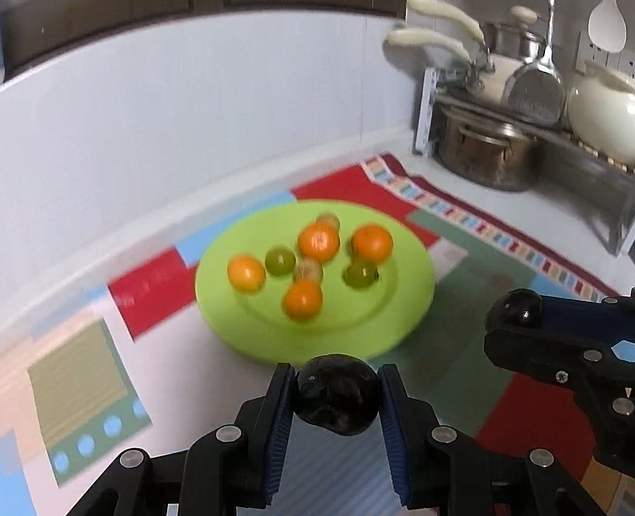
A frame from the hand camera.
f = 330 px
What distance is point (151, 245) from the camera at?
30.6 cm

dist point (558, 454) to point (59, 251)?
45.8 cm

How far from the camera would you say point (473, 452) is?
6.1 cm

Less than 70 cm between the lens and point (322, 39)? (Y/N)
Y

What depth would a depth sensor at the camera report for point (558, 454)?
15.7 cm

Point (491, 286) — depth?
29.3 cm

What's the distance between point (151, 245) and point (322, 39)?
30.3 cm

